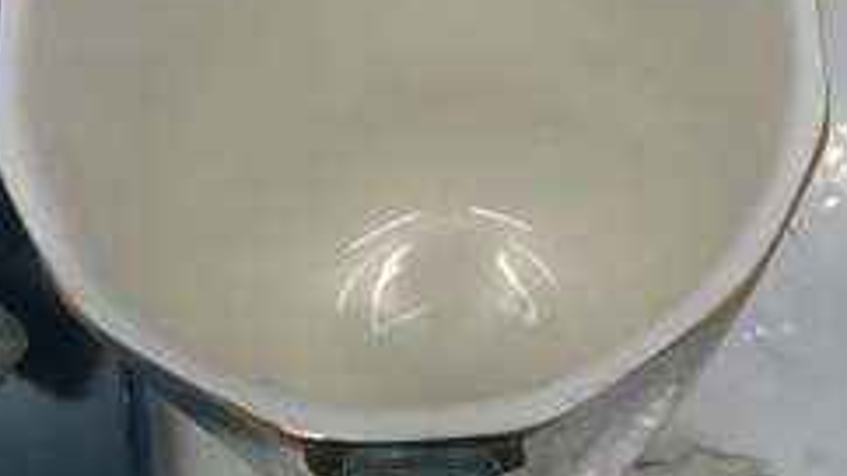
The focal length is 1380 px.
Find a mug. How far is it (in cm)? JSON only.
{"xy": [411, 68], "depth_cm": 16.1}
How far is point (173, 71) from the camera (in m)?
0.145
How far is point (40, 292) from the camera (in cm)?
25.3
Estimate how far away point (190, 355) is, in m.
0.127
